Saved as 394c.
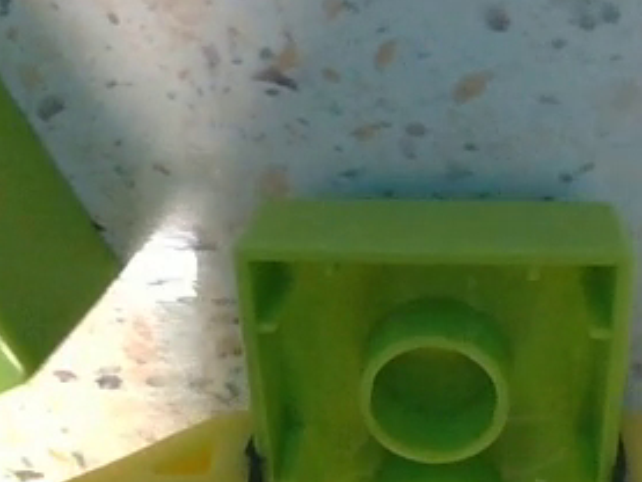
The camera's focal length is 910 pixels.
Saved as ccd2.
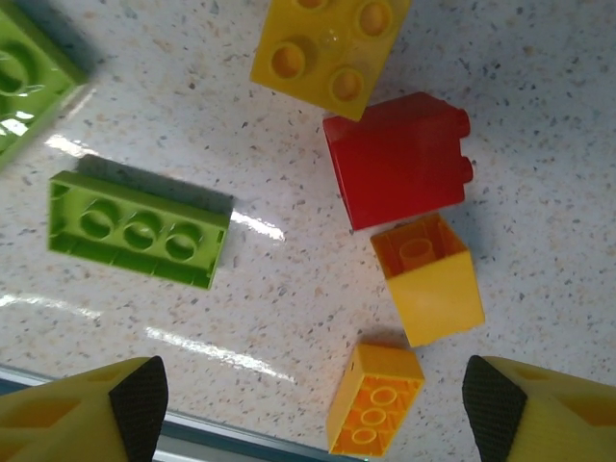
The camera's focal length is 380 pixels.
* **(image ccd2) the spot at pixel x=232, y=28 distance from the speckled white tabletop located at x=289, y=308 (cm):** 12.0
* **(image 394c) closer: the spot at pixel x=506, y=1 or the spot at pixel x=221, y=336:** spot at pixel x=506, y=1
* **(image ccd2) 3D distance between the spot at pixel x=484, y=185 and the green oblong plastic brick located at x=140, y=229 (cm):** 14.1
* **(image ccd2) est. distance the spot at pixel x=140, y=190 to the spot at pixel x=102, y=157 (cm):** 1.8
